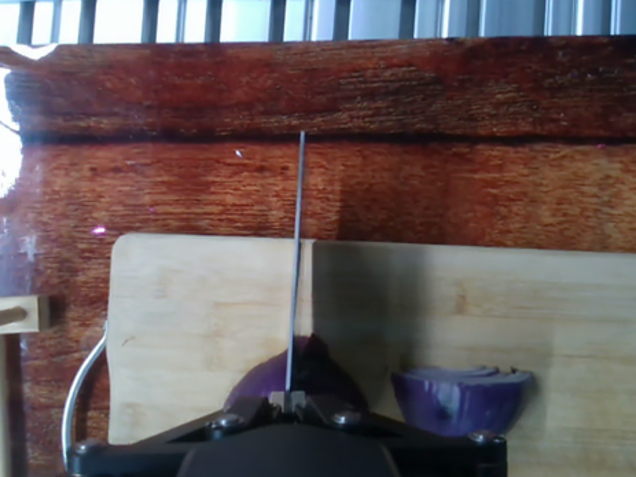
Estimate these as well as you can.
Prompt: camera to the surface at (352,245) distance pls
(A) 90.6 cm
(B) 36.0 cm
(C) 22.7 cm
(D) 57.1 cm
Response: (B) 36.0 cm

Prompt: Guess how far the bamboo cutting board at (199,314) is from the lens.
(A) 4.2 cm
(B) 8.6 cm
(C) 35.9 cm
(D) 17.6 cm
Response: (C) 35.9 cm

Prompt: Out of the surface at (464,399) and the surface at (192,106), which one is the farther away?
(A) the surface at (464,399)
(B) the surface at (192,106)
Response: (B) the surface at (192,106)

Prompt: Is the surface at (451,270) less than 70 cm away from where the picture was taken?
(A) Yes
(B) No
Response: (A) Yes

Prompt: From this vantage point, how far off is the surface at (323,19)?
(A) 56.2 cm
(B) 25.9 cm
(C) 38.2 cm
Response: (C) 38.2 cm

Prompt: Is the surface at (300,182) more distant from the camera than 60 cm?
(A) No
(B) Yes
Response: (A) No

Prompt: Please tell me the depth of the surface at (109,355) as seen from the camera.
(A) 24.6 cm
(B) 16.7 cm
(C) 11.4 cm
(D) 36.1 cm
Response: (D) 36.1 cm

